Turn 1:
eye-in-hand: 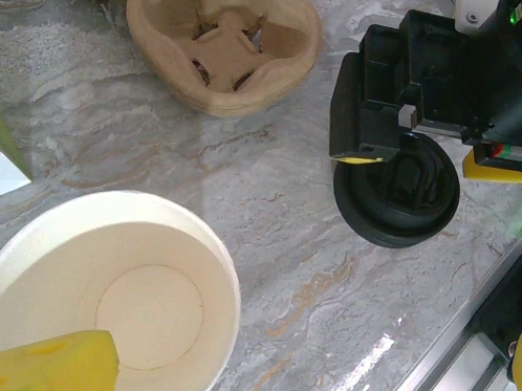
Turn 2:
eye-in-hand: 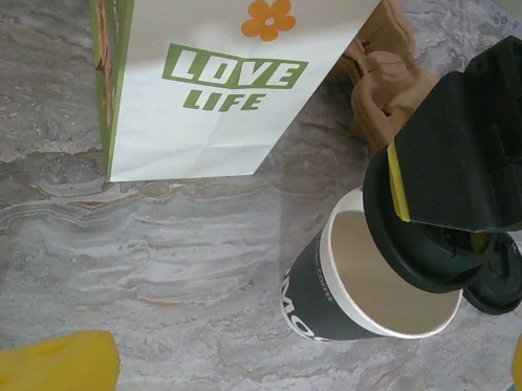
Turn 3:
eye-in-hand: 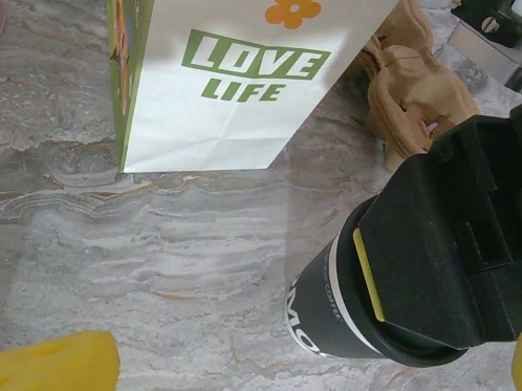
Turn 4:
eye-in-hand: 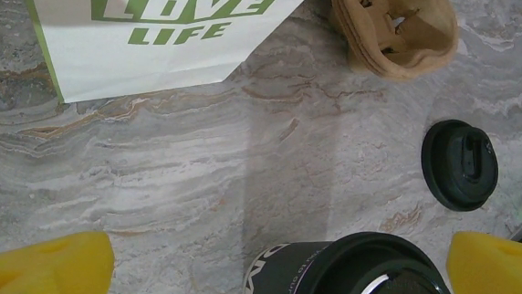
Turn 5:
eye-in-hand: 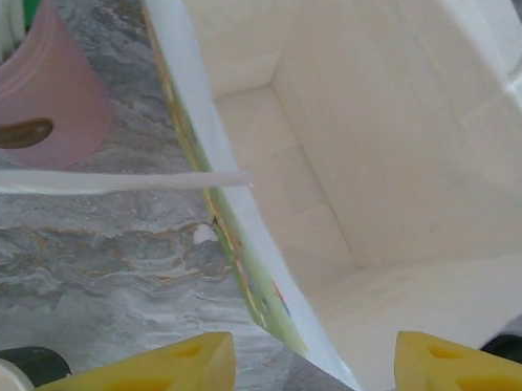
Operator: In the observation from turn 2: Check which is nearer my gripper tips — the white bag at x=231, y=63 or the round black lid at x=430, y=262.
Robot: round black lid
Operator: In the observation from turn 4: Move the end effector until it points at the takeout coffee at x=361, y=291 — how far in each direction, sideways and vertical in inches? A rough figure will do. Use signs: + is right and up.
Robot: [1, -2]
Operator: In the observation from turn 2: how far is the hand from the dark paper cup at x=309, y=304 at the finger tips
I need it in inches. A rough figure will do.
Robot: 6
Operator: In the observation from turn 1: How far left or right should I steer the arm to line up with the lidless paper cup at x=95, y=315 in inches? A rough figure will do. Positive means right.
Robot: -5
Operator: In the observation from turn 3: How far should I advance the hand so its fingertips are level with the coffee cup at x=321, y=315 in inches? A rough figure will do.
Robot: 4
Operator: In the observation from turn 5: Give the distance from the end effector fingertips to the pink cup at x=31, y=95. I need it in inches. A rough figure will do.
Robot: 10
